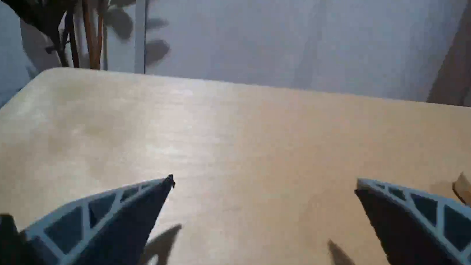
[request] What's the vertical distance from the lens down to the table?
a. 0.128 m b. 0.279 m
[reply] a
